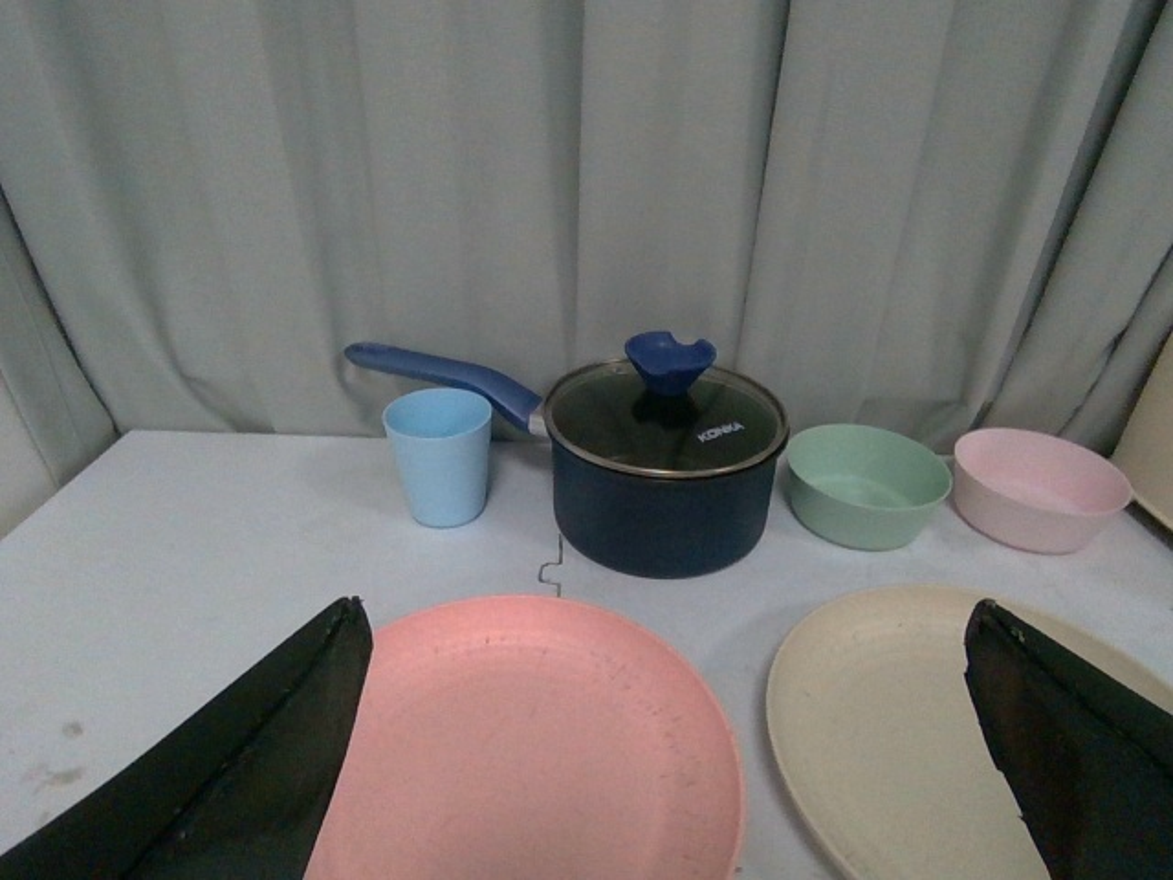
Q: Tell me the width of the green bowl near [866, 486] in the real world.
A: Something like 11.7 cm.
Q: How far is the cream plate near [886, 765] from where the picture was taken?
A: The depth is 37.3 cm.
